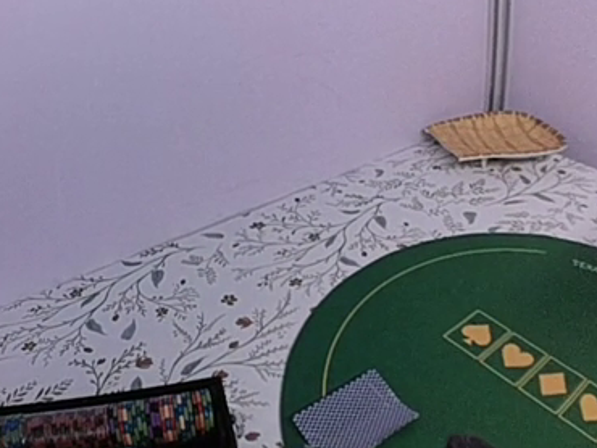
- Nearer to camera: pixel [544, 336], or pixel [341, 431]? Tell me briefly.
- Pixel [544, 336] and pixel [341, 431] differ in depth, and the closer of them is pixel [341, 431].
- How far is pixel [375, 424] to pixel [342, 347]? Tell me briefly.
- The vector from pixel [375, 424] to pixel [342, 347] has a length of 0.098 m.
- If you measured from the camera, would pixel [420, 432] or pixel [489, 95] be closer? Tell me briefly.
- Between pixel [420, 432] and pixel [489, 95], the one closer to the camera is pixel [420, 432].
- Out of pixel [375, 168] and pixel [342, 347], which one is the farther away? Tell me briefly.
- Checking pixel [375, 168] against pixel [342, 347], the farther from the camera turns out to be pixel [375, 168].
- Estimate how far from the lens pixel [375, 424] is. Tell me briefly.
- Pixel [375, 424] has a depth from the camera of 0.416 m.
